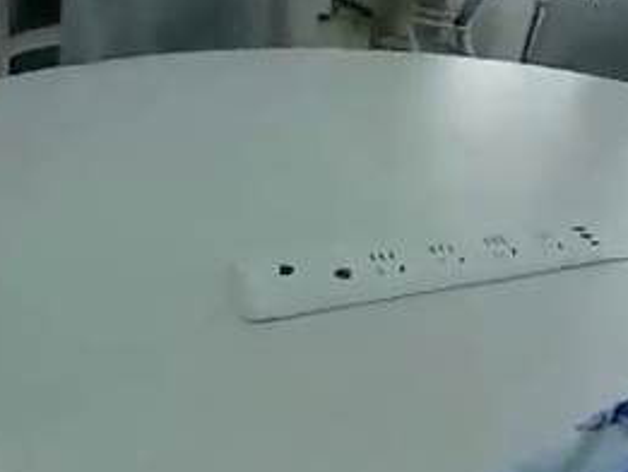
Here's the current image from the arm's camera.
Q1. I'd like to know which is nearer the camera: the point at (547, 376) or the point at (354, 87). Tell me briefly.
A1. The point at (547, 376) is the nearer one.

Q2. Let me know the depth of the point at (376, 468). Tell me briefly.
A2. Looks like 190 mm.

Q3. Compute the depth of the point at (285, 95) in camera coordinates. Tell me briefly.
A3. Depth: 584 mm.

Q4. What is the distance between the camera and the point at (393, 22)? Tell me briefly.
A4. 3584 mm from the camera.

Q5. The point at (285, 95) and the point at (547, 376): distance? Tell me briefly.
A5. ~453 mm

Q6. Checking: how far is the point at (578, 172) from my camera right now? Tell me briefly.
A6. Maybe 461 mm.

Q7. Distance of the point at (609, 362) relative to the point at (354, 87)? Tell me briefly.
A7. roughly 480 mm

